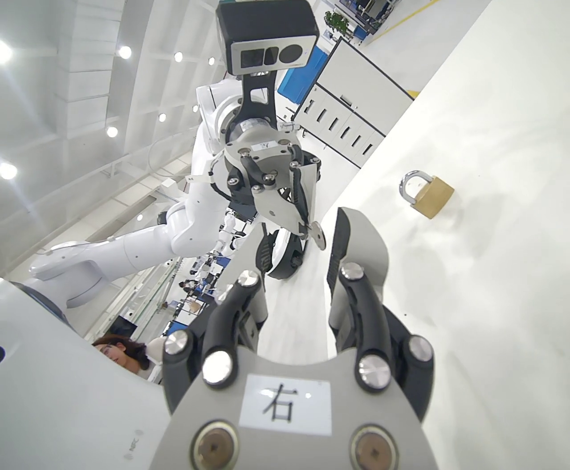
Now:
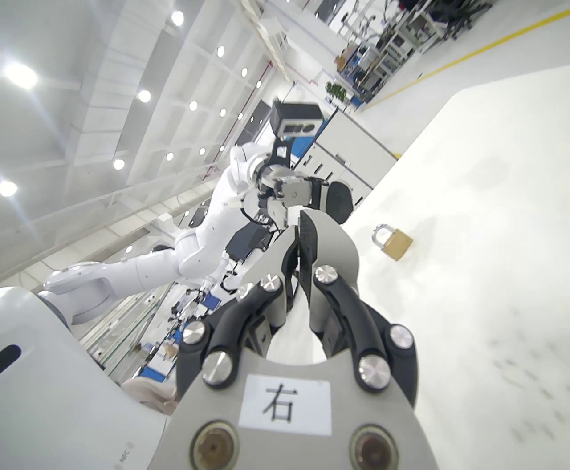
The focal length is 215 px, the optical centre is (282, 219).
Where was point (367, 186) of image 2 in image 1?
[377, 132]
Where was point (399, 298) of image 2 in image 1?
[436, 267]
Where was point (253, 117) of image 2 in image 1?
hidden
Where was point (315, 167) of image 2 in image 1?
[317, 114]
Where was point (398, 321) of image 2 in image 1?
[437, 297]
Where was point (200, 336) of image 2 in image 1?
on the gripper
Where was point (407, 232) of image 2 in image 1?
[446, 180]
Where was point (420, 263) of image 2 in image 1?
[466, 220]
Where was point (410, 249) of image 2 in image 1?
[450, 201]
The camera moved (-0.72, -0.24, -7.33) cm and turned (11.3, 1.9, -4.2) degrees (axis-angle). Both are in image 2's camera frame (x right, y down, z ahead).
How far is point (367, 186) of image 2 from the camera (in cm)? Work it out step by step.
Same point in image 1: (377, 132)
Lens distortion: small
Without the rotation = (377, 132) rotated by (-11.3, -1.9, 4.2) degrees = (368, 185)
Parallax in x = 368 − 367 = 1 px, too small to triangulate
Estimated depth ≈ 206.0 cm
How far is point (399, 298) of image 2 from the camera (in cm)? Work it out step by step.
Same point in image 1: (436, 267)
Lens distortion: too large to triangulate
Estimated depth ≈ 28.4 cm
